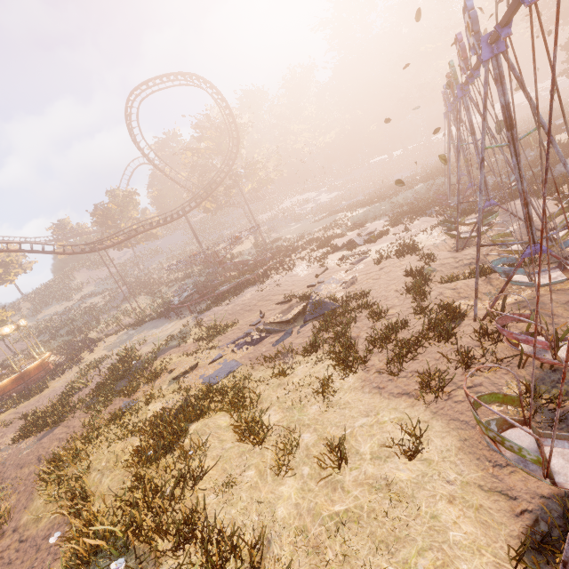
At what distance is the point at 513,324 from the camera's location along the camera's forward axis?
6855 millimetres

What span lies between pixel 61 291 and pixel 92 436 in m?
66.0

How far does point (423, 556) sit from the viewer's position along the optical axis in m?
3.74

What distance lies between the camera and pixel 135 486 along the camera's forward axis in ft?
20.4

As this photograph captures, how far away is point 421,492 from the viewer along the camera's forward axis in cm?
444

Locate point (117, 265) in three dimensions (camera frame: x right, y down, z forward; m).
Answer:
(-37.57, -4.31, 64.12)

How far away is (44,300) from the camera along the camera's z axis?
58.7 meters

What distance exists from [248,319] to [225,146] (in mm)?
33996

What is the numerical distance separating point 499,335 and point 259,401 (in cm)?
646

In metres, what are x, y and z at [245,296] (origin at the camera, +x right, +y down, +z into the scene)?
(-2.71, 0.84, 19.91)

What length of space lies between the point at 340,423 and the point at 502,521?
10.1 ft

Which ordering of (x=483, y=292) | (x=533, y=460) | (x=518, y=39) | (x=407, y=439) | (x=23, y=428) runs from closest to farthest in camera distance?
1. (x=533, y=460)
2. (x=407, y=439)
3. (x=483, y=292)
4. (x=23, y=428)
5. (x=518, y=39)

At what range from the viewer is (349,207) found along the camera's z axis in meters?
39.2

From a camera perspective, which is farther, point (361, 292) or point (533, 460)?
point (361, 292)

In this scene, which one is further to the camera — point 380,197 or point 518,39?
point 518,39

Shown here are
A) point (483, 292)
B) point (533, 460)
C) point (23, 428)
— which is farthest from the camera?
point (23, 428)

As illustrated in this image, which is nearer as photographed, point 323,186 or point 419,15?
point 419,15

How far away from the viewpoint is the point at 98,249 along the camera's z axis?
32.5 metres

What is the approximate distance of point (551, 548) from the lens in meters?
3.34

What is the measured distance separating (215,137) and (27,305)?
54310mm

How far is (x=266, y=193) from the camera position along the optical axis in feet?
183

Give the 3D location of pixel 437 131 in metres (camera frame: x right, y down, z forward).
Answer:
(6.87, -6.87, 12.74)

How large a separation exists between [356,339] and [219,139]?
41.4 metres
